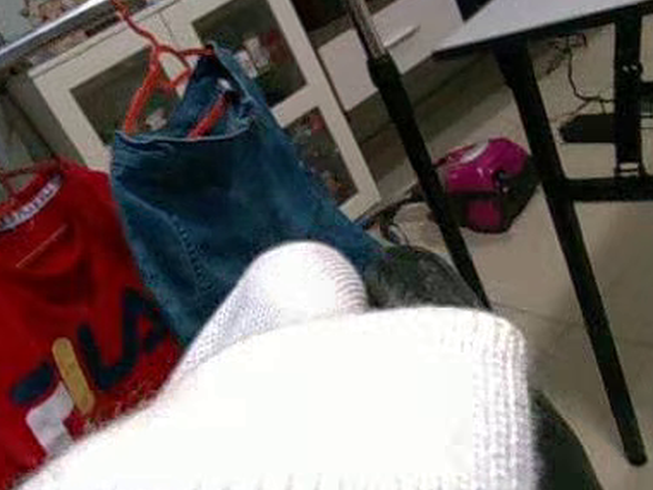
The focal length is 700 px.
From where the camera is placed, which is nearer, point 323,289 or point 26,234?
point 323,289

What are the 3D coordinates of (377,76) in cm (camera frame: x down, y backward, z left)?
(-16.1, -65.7, -4.8)

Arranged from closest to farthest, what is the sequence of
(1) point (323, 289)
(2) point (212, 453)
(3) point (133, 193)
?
(2) point (212, 453) < (1) point (323, 289) < (3) point (133, 193)

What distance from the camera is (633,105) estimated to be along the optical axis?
807 mm

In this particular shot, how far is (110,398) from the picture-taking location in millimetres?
650

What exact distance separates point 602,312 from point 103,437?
2.950ft

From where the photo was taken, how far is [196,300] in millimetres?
543

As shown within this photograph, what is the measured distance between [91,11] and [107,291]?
257 mm

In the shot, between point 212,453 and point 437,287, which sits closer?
point 212,453

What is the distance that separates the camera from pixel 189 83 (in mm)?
642

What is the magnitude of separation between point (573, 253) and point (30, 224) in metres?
0.628

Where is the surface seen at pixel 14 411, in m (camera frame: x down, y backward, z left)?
(0.140, -0.581, 0.264)

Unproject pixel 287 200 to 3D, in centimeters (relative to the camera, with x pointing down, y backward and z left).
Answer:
(-4.5, -68.7, 3.9)

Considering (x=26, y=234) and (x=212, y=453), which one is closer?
(x=212, y=453)

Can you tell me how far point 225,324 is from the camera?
0.272ft

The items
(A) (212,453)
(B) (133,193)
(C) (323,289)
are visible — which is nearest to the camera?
(A) (212,453)

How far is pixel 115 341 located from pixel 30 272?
0.344 feet

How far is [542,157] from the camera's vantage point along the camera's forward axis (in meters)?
0.834

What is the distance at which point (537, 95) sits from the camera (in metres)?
0.810

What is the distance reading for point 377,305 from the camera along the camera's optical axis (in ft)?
0.297

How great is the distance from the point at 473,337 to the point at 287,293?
0.026 m

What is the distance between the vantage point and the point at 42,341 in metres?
0.608

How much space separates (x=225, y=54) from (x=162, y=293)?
27.0 cm
